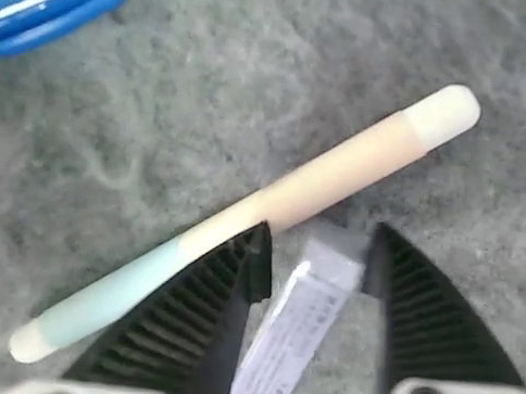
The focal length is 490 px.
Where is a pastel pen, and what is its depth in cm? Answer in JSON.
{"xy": [308, 183], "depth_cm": 12.0}
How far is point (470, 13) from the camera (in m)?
0.110
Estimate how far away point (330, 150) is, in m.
0.120
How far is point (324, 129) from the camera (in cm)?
11.9
